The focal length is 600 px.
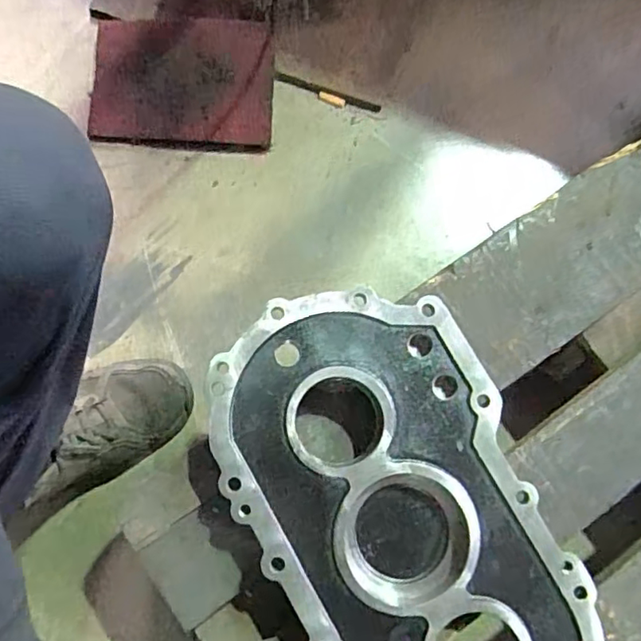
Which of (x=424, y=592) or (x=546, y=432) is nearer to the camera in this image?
(x=424, y=592)

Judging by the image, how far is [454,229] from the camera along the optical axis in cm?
72.3

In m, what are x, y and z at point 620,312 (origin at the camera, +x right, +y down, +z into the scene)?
(0.293, -0.008, 0.582)

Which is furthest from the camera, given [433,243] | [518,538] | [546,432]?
[433,243]

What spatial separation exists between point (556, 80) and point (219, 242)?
0.463m

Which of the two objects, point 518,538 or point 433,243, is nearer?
point 518,538

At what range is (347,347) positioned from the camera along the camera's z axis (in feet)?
1.655

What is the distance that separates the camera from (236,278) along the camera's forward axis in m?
0.707

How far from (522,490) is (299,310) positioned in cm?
23.5

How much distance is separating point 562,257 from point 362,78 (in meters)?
0.367

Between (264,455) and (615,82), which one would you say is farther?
(615,82)

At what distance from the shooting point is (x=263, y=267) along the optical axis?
71.0 centimetres

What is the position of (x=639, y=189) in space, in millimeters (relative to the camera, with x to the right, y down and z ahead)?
(313, -128, 584)

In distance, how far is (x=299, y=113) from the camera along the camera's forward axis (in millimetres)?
762

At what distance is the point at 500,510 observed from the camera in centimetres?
48.7

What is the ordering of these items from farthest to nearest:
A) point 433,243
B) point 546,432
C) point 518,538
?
point 433,243, point 546,432, point 518,538

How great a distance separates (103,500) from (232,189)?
1.265 ft

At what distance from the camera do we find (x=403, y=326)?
0.509m

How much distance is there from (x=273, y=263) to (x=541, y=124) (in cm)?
38.4

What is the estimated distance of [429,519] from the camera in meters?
0.503

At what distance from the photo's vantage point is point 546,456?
533 mm

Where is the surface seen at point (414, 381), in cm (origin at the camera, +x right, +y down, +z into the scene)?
(7.9, 5.1, 50.2)

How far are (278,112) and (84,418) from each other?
43.9 cm
